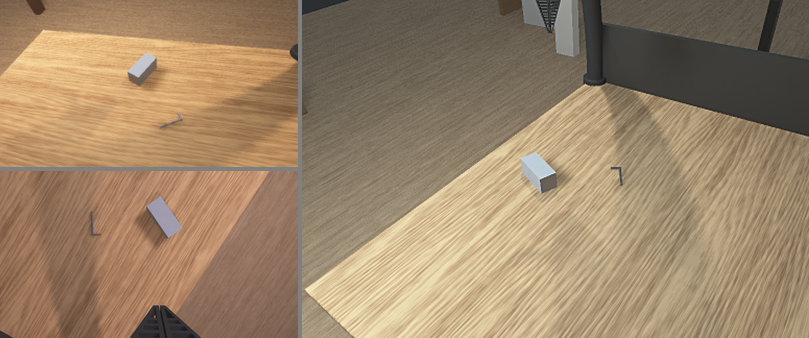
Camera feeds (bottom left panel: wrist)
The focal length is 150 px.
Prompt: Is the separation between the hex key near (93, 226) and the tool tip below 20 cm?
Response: Nope

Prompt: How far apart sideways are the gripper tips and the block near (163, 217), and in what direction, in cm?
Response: Should be 3.5 cm to the right.

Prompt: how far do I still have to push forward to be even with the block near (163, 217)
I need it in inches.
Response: Approximately 12.0 in.

